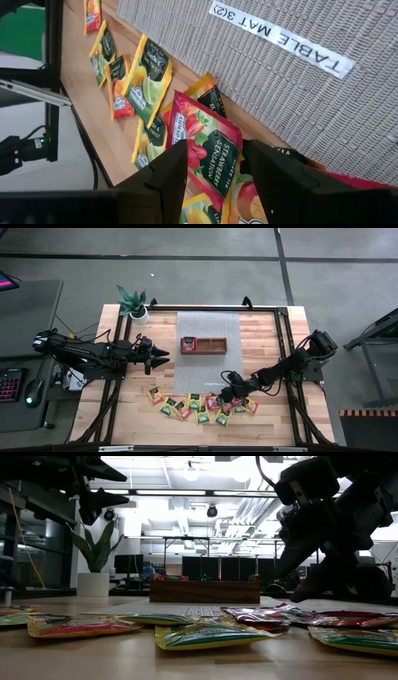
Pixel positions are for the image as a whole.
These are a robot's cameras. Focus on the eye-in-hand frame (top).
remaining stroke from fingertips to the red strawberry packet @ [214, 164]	25 mm
